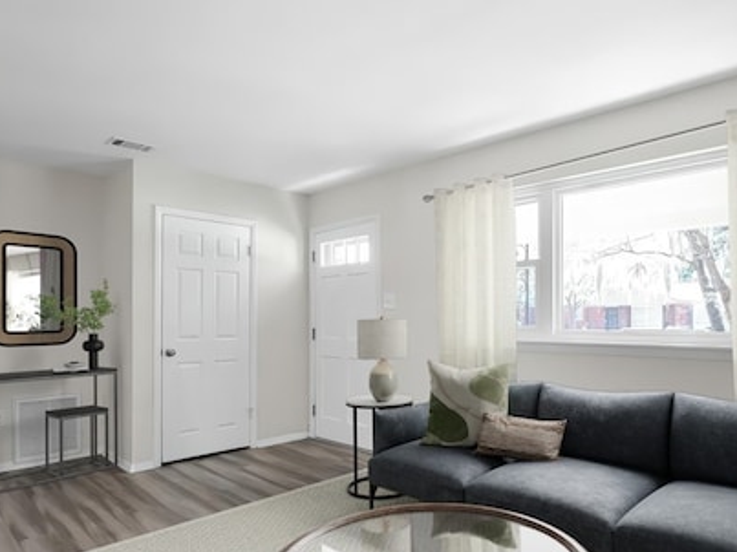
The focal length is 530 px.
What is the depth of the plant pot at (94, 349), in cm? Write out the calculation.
Opposite edges: (88, 333), (99, 368)
Physical span ≈ 29.0 cm
Apparent span = √((99 - 88)² + (368 - 333)²) = 37 px
Distance = focal length × physical span / apparent span = 530 × 29.0 / 37 = 415.4 cm
